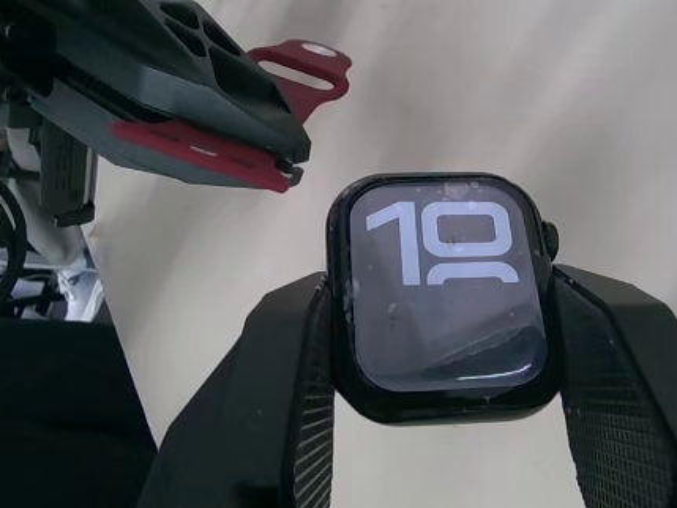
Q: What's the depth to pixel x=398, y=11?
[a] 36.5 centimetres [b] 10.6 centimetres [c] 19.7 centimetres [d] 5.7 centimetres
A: [c]
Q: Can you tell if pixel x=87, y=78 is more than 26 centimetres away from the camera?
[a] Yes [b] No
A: [b]
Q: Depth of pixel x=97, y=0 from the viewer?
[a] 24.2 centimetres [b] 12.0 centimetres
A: [b]
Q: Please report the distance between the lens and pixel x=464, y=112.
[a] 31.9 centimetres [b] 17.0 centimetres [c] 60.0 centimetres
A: [b]
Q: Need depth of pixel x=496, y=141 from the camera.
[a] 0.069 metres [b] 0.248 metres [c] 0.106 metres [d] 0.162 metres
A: [d]
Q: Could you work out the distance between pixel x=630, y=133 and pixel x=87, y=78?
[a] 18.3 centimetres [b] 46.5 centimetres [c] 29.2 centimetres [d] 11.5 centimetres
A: [d]
